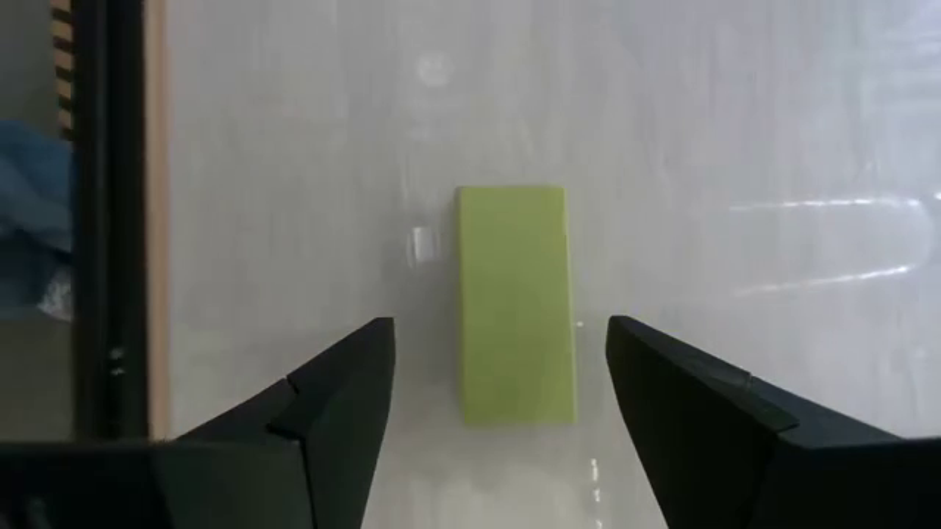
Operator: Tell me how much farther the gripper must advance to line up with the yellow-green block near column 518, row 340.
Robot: 1.4cm
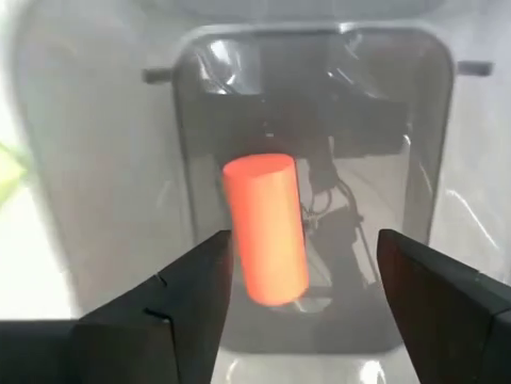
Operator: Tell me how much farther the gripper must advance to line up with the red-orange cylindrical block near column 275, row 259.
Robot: 2.2cm
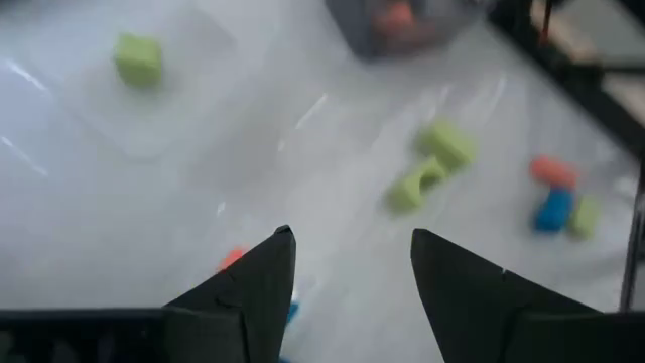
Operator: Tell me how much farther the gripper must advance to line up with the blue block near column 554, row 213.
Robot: 27.1cm
